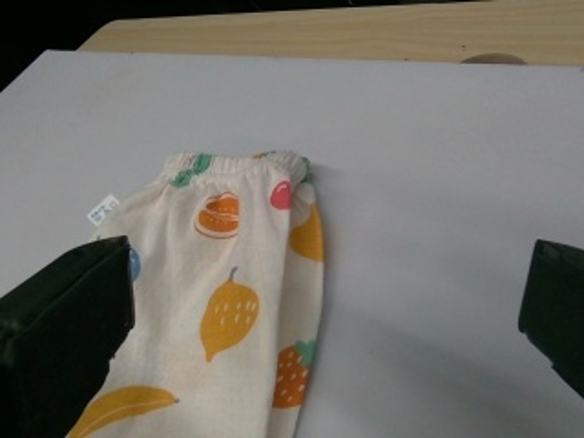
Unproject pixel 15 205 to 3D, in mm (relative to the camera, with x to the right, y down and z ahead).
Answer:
(-232, -12, 327)

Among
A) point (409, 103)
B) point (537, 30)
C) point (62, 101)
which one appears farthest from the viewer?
point (62, 101)

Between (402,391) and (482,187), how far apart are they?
97 millimetres

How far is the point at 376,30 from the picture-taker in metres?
0.32

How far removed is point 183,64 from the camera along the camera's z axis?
360 millimetres

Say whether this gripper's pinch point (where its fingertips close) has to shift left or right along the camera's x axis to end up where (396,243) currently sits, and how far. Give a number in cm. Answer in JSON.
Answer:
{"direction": "right", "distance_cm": 4.0}

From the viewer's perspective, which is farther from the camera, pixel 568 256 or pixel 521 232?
pixel 521 232

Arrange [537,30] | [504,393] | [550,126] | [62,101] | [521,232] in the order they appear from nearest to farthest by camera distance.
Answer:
[504,393] < [521,232] < [550,126] < [537,30] < [62,101]

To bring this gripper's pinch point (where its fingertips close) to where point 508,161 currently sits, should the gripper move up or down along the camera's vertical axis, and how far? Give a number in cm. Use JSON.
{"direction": "up", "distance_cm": 3.3}

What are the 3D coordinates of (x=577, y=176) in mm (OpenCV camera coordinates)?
(120, -18, 167)

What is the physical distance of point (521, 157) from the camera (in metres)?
0.18

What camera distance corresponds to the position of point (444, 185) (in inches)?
7.42

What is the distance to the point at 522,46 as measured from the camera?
0.25m

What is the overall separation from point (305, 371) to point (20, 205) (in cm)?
29.2

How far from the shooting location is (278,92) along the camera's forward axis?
28.2 cm

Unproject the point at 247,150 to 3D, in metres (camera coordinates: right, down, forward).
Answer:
(-0.029, -0.044, 0.257)

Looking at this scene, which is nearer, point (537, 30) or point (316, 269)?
point (316, 269)

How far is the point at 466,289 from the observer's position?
157 millimetres

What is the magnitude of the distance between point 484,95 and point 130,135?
0.850ft

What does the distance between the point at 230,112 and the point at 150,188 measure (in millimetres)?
98

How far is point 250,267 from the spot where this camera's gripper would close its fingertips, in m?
0.07

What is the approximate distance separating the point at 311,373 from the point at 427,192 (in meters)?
0.10

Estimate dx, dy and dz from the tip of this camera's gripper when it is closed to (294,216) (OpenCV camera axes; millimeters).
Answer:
(-6, -8, 80)

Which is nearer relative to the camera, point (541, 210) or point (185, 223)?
point (541, 210)

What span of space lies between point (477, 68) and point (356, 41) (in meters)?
0.13

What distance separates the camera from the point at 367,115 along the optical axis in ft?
0.77

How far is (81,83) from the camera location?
426mm
